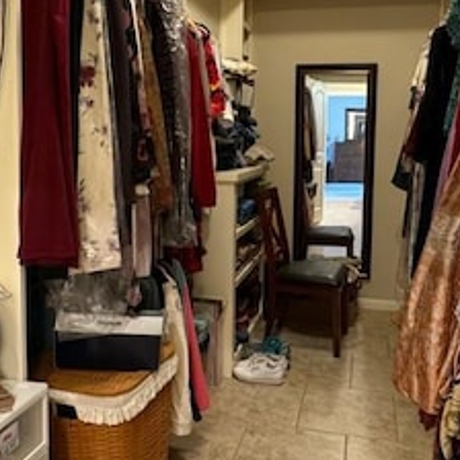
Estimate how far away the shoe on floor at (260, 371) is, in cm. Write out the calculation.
Edges: (233, 366), (287, 372)
Real size ~ 27.4 cm
Apparent size = sqrt((287 - 233)**2 + (372 - 366)**2) = 54 px
Focal length ~ 550 px
Distance from the camera = focal length * real size / apparent size = 550 * 27.4 / 54 = 279.1 cm
